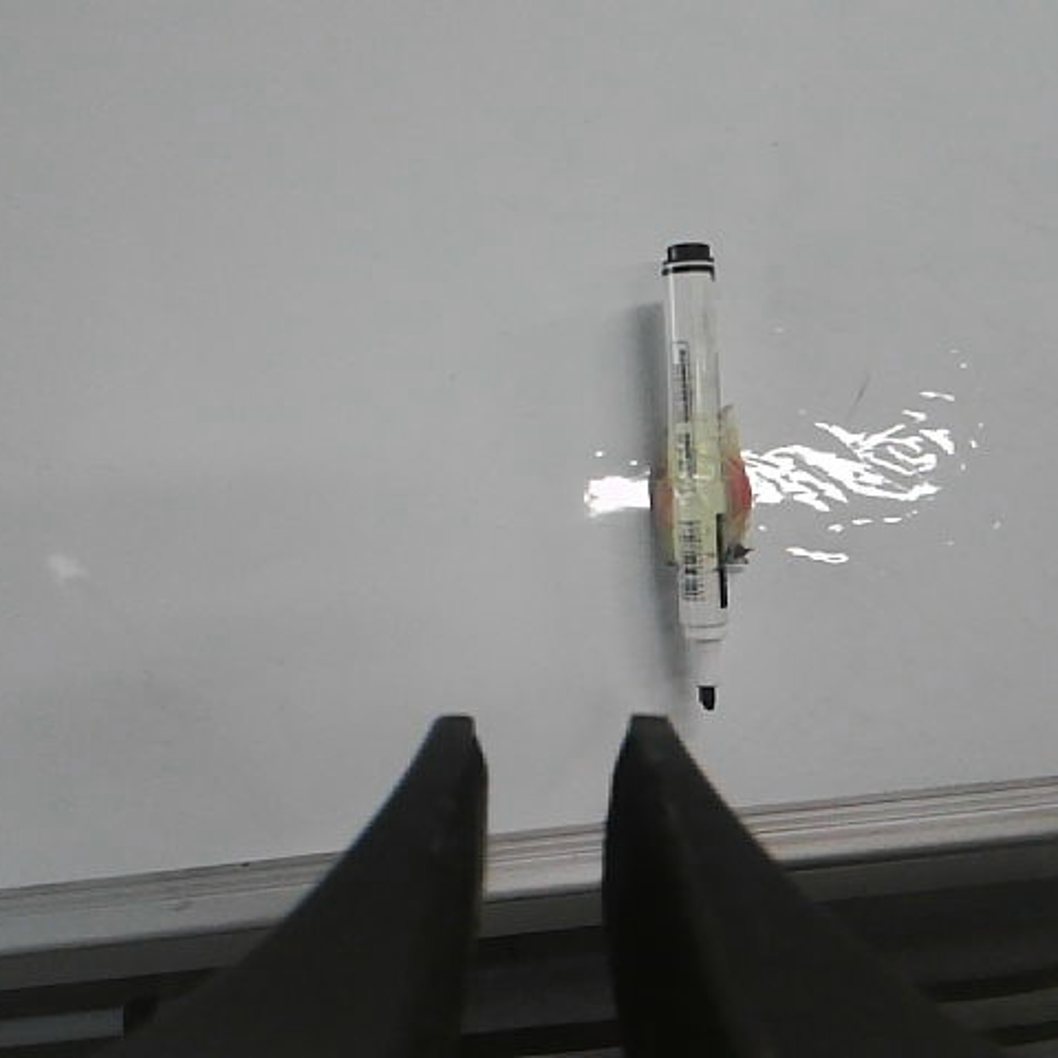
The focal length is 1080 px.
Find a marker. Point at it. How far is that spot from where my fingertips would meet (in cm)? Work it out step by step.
Where the fingertips would meet: pixel (546, 793), depth ≈ 11.6 cm
Marker: pixel (693, 364), depth ≈ 31.5 cm
Forward = object depth − fingertip depth = 31.5 − 11.6 = 19.9 cm
Right of the fingertips ≈ 4.2 cm
Down from the fingertips ≈ -6.8 cm
Total distance = √(forward² + right² + down²) = √(19.9² + 4.2² + (-6.8)²) = 21.4 cm
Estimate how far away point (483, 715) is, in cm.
33.4
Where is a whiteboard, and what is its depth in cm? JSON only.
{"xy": [252, 331], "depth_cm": 33.4}
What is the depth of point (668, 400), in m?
0.324
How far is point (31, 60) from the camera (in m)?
0.334
